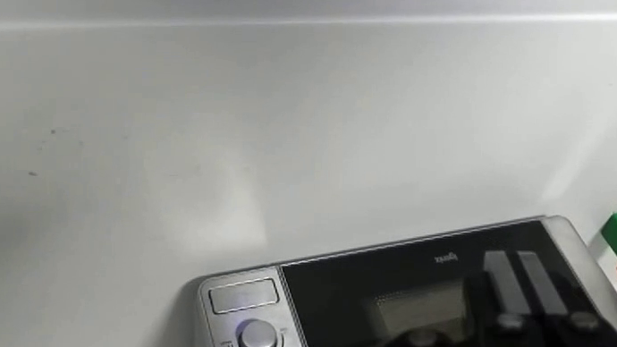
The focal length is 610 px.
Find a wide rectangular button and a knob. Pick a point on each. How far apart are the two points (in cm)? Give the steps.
Wide rectangular button: at (246, 294), depth ≈ 56.3 cm
Knob: at (254, 333), depth ≈ 52.9 cm
Offset across the image ≈ 3.3 cm
Depth offset = 56.3 − 52.9 = 3.4 cm
Straight-line distance = √(offset across the image² + depth offset²) = √(3.3² + 3.4²) = 4.7 cm
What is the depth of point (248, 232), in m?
0.548
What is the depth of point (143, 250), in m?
0.513
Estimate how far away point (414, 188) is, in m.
0.593
